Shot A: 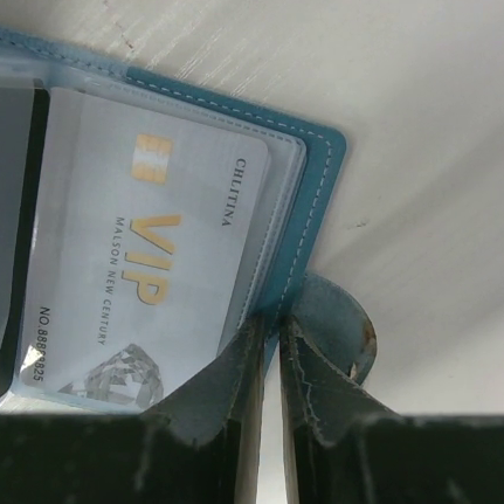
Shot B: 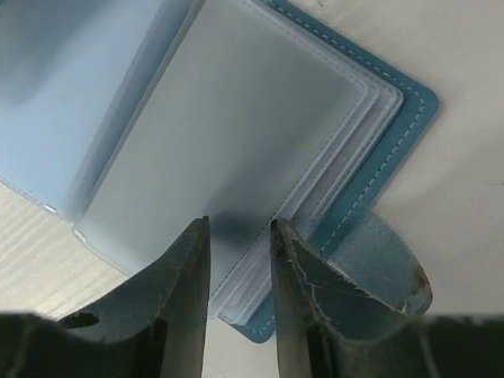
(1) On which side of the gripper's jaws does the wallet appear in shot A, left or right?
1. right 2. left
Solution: 2
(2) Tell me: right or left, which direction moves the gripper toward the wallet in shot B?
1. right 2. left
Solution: 2
